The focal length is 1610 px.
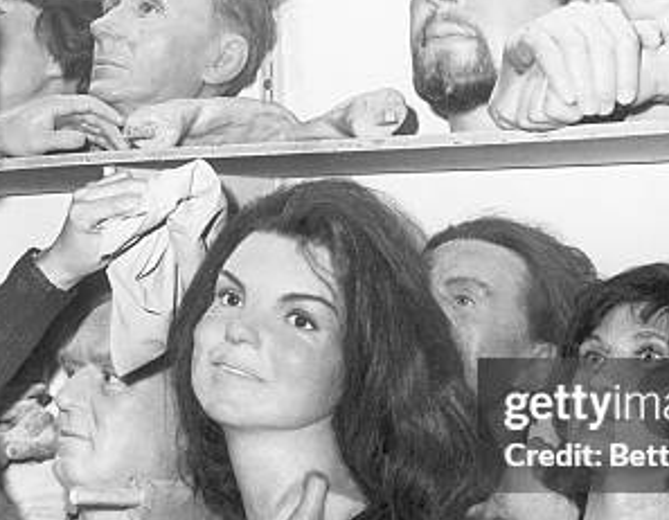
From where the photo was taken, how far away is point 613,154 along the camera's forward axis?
5.56 feet

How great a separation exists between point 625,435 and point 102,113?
710 mm

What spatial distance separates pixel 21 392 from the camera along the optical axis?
2.01 metres

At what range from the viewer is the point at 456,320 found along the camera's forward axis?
5.50ft

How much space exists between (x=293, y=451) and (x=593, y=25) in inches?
20.9

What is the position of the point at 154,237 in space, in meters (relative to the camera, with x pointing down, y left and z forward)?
(-0.02, 0.20, 1.75)

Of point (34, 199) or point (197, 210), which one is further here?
point (34, 199)

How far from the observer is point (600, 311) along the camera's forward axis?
1.61m

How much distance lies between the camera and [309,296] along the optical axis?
1.67 metres

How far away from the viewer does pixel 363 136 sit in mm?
1675

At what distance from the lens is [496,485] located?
1642mm

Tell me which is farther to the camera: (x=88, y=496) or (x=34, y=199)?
(x=34, y=199)

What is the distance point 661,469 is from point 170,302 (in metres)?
0.56

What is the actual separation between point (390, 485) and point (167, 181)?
0.40 meters

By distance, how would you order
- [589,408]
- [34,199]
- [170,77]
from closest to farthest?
[589,408]
[170,77]
[34,199]

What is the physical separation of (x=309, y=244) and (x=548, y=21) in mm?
349

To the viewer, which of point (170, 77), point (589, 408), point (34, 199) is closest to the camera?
point (589, 408)

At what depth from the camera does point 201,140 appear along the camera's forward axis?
180 centimetres

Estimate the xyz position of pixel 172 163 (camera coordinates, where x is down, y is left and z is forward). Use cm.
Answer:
(-11, 19, 186)

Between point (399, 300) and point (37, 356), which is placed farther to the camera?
point (37, 356)

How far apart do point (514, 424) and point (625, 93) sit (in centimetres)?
37

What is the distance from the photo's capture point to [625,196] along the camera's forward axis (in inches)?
68.5

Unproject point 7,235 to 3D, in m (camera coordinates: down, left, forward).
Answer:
(-0.03, 0.46, 2.26)
